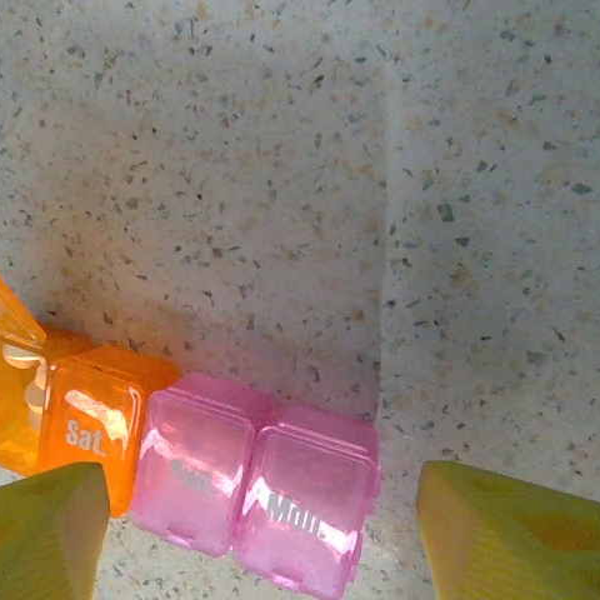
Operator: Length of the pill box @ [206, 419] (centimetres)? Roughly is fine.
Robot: roughly 4 cm
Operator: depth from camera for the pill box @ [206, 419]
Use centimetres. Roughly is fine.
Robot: roughly 12 cm
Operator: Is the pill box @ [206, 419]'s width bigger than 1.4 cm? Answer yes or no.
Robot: yes
